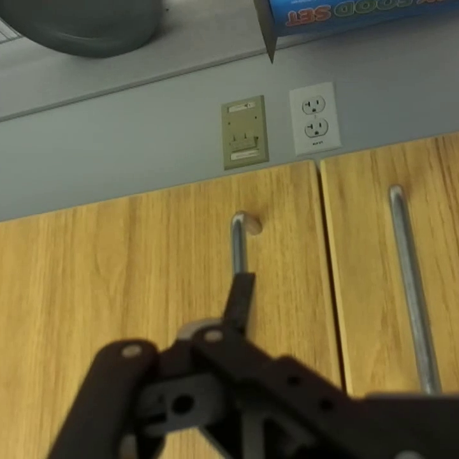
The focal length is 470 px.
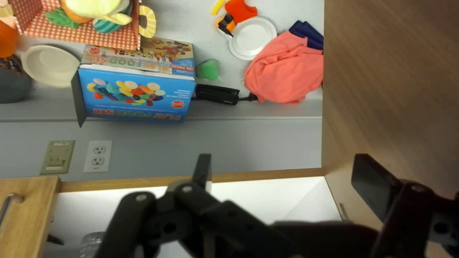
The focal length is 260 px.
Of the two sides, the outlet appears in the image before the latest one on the right.
